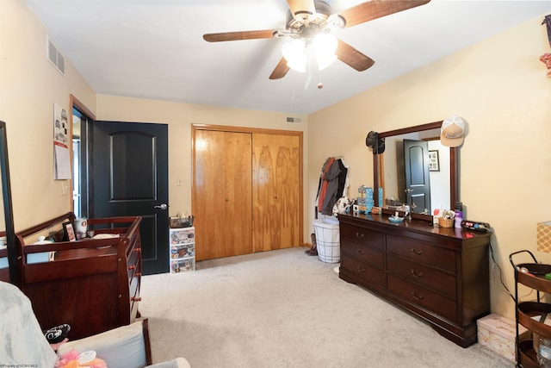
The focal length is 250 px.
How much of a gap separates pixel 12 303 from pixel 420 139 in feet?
10.2

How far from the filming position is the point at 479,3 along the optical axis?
164cm

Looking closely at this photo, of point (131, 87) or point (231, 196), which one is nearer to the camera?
point (131, 87)

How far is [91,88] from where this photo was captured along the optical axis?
9.96ft

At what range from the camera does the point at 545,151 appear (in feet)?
5.74

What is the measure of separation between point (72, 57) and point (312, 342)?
3170 mm

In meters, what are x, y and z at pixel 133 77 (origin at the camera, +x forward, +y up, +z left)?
(2.73, 1.16, 1.55)

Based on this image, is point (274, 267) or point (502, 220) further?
point (274, 267)

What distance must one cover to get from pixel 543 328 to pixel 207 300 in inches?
99.8

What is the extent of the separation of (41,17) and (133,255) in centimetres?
179

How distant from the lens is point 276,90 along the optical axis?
3.20 meters

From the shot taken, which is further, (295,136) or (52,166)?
(295,136)

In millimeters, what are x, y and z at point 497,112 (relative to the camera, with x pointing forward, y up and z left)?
(1990, 565, -1753)

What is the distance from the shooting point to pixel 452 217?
7.13 ft

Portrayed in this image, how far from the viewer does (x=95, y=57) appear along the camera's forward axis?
2281 mm

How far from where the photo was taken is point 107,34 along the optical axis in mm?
1934

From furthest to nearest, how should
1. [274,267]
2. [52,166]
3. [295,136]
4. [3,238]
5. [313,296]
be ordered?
1. [295,136]
2. [274,267]
3. [313,296]
4. [52,166]
5. [3,238]

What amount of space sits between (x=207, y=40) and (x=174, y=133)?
2432mm

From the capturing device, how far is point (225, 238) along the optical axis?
401cm

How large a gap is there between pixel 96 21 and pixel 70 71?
86cm

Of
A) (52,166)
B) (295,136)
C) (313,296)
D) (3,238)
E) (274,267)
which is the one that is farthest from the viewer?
(295,136)

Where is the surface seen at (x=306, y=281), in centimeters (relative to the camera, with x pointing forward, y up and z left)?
(302, -117, -37)

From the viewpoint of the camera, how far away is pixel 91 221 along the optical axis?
7.71 ft
